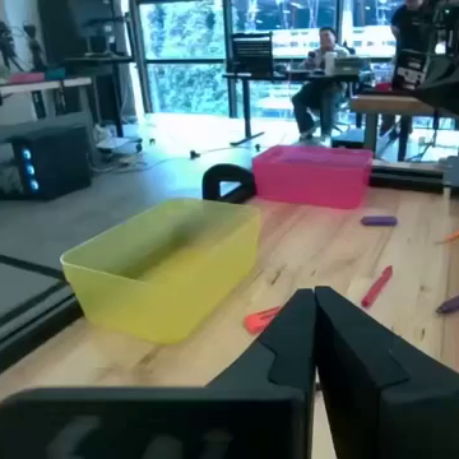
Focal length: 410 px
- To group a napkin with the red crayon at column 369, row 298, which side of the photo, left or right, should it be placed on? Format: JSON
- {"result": "right"}
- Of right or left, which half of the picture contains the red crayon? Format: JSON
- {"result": "right"}
